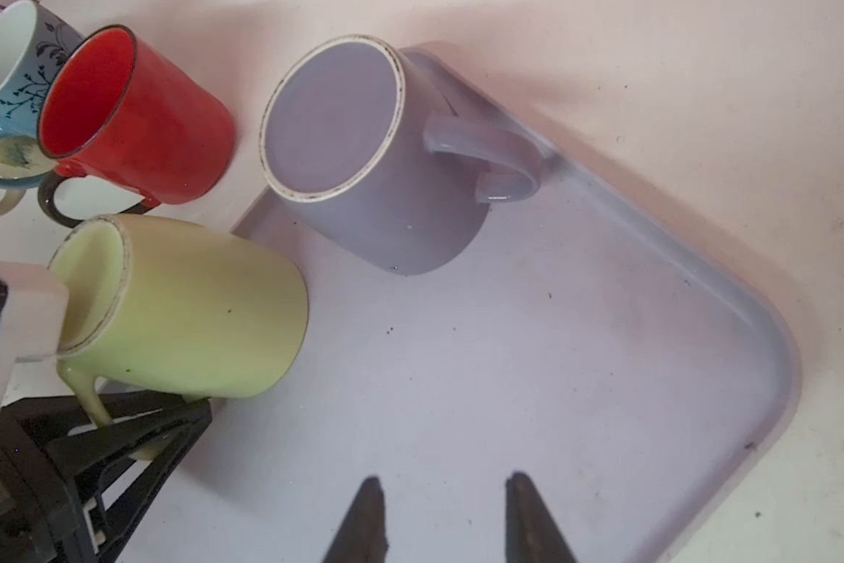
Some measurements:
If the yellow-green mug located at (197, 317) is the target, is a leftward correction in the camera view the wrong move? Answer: no
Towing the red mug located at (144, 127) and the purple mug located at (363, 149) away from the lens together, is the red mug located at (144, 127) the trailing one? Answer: no
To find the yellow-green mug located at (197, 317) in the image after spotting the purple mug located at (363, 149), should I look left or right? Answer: left
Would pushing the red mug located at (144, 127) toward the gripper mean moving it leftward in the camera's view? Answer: no
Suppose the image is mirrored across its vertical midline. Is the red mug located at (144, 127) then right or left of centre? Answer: right
